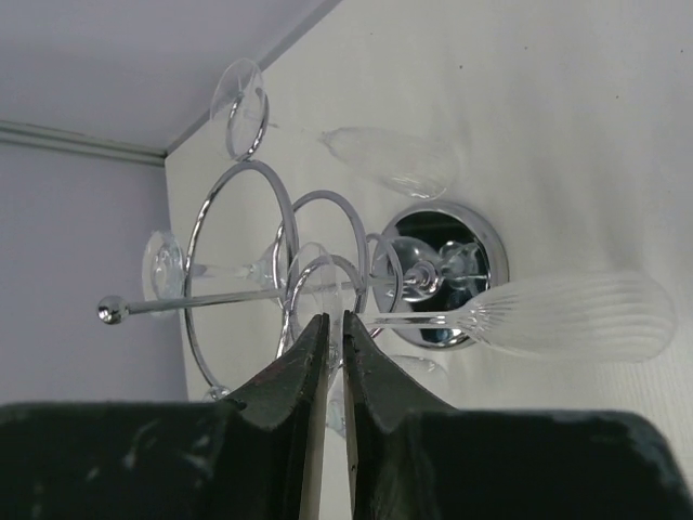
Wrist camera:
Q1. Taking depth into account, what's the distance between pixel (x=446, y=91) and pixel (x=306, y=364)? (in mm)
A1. 388 mm

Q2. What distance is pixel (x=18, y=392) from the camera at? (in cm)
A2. 68.4 cm

